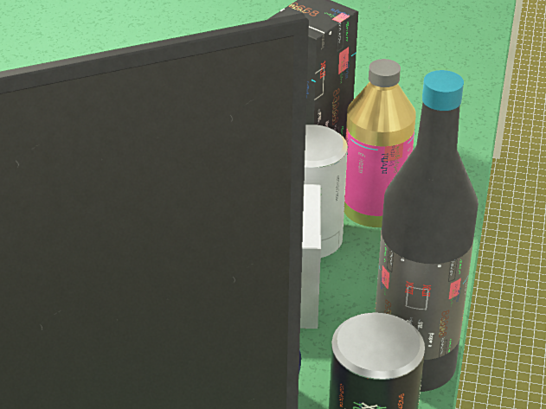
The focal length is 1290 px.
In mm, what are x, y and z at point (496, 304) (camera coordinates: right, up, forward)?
(408, -183, 2374)

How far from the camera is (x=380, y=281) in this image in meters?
1.098

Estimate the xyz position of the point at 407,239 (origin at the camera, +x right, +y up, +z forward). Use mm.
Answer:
(107, -28, 1038)

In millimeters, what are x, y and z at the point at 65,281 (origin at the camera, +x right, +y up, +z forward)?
(-124, -46, 767)

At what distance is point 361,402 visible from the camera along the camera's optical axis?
3.375 feet

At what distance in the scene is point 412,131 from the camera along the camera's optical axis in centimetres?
126.3

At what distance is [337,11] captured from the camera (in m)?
1.255

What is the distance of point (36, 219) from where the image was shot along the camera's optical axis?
0.732 meters

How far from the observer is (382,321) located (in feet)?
3.451

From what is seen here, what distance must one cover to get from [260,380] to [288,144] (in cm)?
19.6

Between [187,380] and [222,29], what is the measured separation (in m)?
0.261

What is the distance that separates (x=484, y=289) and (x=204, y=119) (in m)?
1.740

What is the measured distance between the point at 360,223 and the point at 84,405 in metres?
0.538

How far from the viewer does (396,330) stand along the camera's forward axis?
3.423 feet

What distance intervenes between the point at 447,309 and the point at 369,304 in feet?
0.503

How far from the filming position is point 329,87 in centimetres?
127.2

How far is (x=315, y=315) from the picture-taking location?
118.9cm
